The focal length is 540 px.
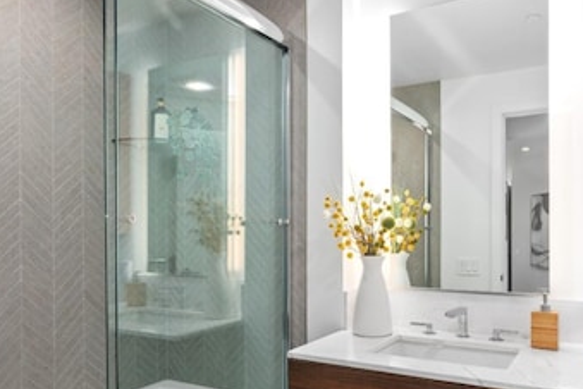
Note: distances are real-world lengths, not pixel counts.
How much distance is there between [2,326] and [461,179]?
185cm

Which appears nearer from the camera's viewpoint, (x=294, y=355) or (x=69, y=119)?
(x=294, y=355)

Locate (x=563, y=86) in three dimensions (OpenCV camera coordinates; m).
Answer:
(0.97, -0.38, 1.87)

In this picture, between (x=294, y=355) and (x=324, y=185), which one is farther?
(x=324, y=185)

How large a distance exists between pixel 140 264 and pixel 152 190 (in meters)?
0.23

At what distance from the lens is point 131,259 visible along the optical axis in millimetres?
1610

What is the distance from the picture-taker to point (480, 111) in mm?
2040

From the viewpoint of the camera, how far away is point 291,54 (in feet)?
7.85

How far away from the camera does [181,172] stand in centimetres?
180

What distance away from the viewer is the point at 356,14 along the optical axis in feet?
7.74

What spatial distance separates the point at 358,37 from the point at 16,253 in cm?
165

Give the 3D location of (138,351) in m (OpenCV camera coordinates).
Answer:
(-0.46, 0.48, 1.63)

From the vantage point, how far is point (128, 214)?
1.61m

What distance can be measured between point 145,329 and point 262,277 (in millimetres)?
631

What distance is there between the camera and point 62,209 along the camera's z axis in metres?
2.36

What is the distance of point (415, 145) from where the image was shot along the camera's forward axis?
2187 mm

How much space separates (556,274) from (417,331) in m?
0.56

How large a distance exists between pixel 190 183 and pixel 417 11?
1153mm

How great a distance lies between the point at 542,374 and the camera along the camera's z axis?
4.65 ft

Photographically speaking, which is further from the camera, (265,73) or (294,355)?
(265,73)

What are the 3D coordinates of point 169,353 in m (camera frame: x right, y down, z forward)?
(-0.39, 0.52, 1.74)
